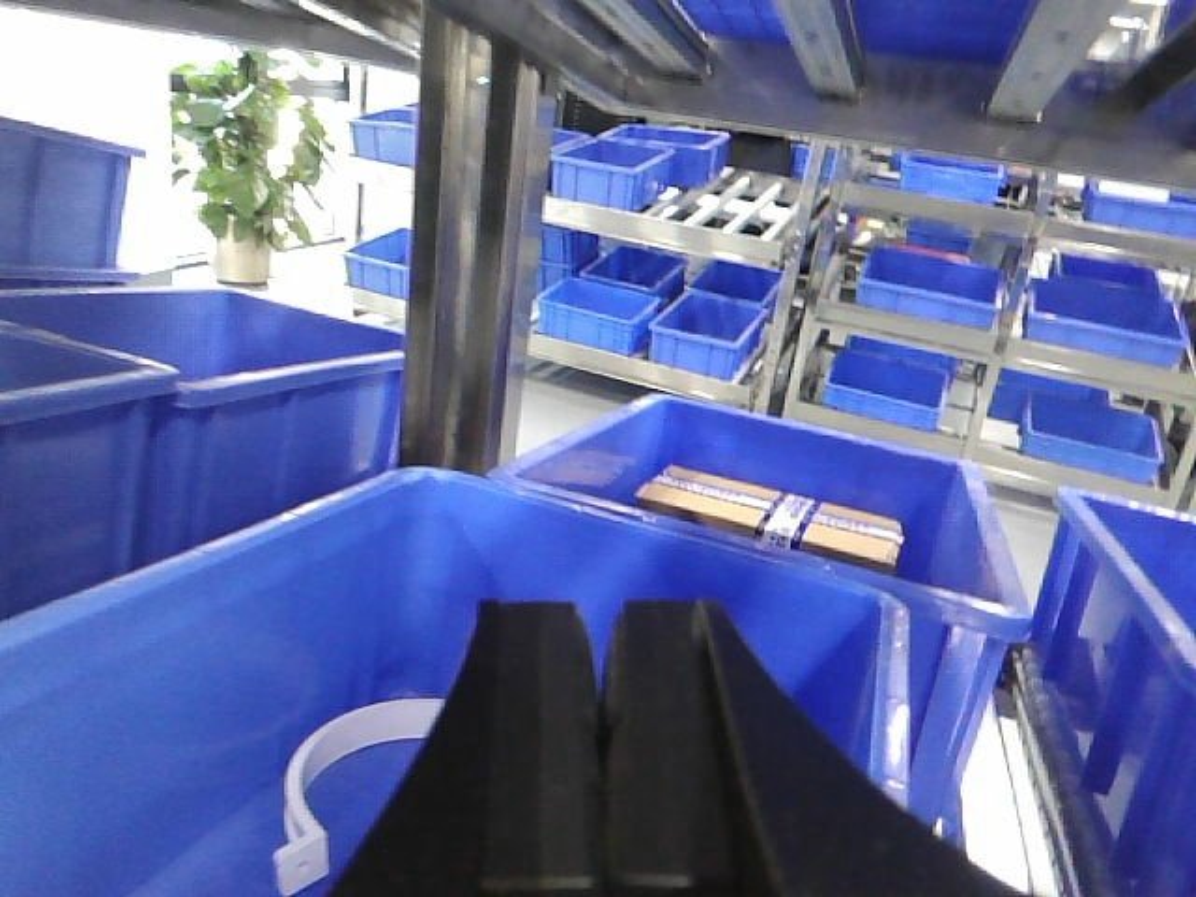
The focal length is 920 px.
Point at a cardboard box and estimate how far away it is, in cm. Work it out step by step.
Location: (757, 512)
Endpoints: (646, 485), (900, 548)
Size in pixels = √((900 - 646)² + (548 - 485)²) = 262 px
Actual size ≈ 25.0 cm
Distance = focal length × actual size / size in pixels = 920 × 25.0 / 262 = 87.8 cm
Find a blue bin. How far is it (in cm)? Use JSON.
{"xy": [281, 419], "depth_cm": 80.1}
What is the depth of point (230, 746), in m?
0.469
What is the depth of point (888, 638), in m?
0.479
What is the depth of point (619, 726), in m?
0.092
